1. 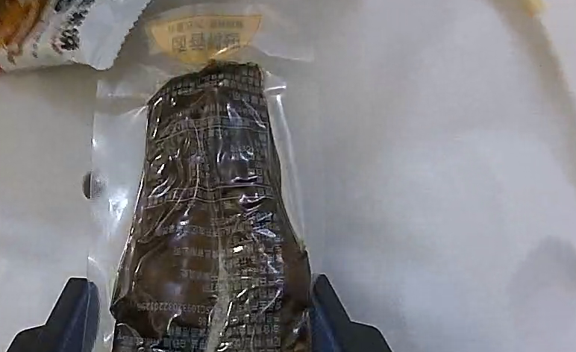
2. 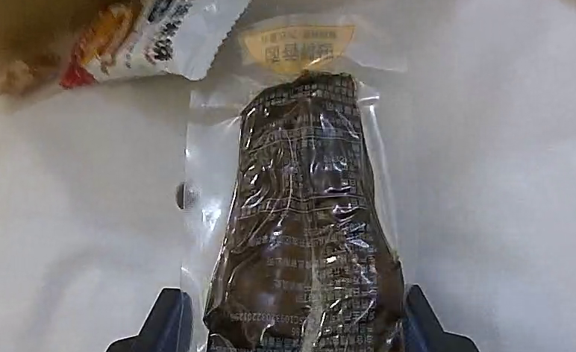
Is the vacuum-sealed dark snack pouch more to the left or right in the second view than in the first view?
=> Right.
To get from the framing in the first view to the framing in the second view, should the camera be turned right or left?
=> Left.
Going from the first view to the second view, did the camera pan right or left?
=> Left.
